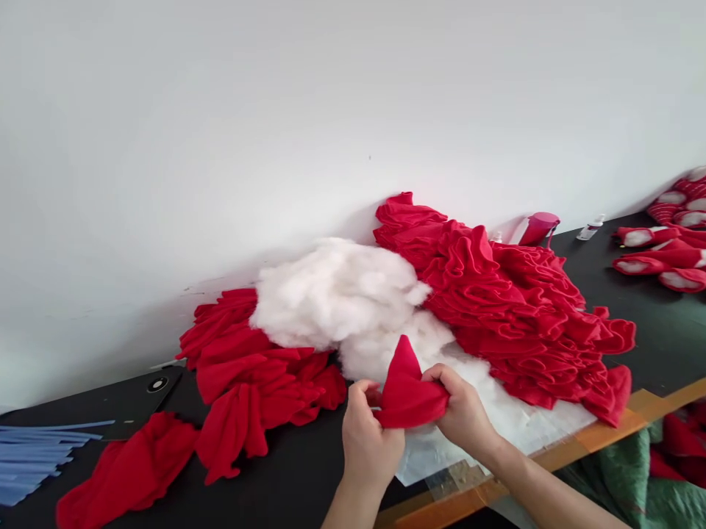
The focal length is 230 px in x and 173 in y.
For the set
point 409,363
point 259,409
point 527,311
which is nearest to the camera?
point 409,363

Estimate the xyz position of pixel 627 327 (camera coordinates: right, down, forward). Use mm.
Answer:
(470, 143, 380)

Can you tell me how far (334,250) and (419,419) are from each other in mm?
365

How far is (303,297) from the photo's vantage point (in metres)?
0.435

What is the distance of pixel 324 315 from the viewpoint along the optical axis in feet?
1.424

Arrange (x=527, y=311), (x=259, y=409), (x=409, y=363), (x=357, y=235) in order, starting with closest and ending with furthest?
1. (x=409, y=363)
2. (x=527, y=311)
3. (x=259, y=409)
4. (x=357, y=235)

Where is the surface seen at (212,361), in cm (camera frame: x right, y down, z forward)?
(-31.6, 29.2, 53.1)

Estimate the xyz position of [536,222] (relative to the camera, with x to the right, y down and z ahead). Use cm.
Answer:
(58.1, -17.5, 71.8)

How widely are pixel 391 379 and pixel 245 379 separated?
1.080 ft

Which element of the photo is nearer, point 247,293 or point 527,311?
point 527,311

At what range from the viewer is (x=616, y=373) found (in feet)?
1.486

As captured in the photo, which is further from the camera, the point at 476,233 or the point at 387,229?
the point at 387,229

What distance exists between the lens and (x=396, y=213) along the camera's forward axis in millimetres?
519

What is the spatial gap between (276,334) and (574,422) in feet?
1.955

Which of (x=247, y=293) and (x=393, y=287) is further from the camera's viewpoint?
(x=247, y=293)

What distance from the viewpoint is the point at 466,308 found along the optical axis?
1.267ft

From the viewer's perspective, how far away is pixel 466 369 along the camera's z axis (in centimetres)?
42.4

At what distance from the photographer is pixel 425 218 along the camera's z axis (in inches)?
20.85

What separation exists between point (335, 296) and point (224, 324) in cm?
29.8

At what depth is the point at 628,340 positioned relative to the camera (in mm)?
384

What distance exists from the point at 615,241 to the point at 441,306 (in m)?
0.928

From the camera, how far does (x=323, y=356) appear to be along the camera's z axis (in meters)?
0.555

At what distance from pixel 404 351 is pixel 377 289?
14.0 centimetres
